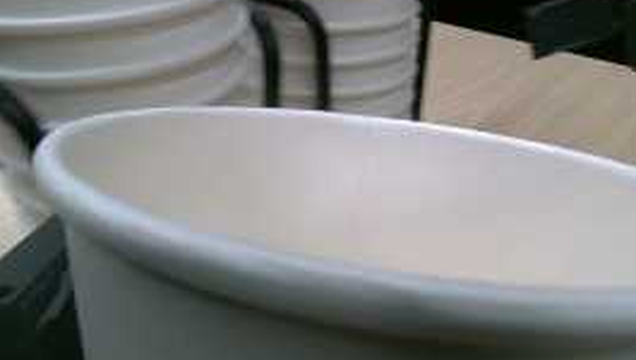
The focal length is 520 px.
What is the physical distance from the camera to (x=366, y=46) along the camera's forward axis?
0.706ft

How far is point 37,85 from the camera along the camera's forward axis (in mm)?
131

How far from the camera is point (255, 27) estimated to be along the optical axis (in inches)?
7.05

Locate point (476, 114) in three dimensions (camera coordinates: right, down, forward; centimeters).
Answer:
(12.1, -5.1, 39.9)

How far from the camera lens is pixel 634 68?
0.552 ft

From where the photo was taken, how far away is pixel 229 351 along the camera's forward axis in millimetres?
47

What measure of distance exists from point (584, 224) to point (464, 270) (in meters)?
0.03

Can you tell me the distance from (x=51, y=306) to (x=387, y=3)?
7.08 inches

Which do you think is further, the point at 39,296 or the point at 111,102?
the point at 111,102

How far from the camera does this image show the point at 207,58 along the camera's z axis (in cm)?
14.9

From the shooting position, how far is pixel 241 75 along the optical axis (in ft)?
0.56

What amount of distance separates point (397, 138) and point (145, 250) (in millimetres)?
84

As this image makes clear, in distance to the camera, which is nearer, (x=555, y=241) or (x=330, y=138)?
(x=555, y=241)

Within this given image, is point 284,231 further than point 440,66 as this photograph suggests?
No

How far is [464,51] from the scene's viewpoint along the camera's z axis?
1.695 ft

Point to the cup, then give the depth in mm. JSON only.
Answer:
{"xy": [382, 284], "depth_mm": 41}

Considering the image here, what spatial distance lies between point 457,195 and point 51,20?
0.342 feet

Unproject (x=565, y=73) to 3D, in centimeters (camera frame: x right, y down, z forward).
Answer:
(22.3, -9.6, 46.8)
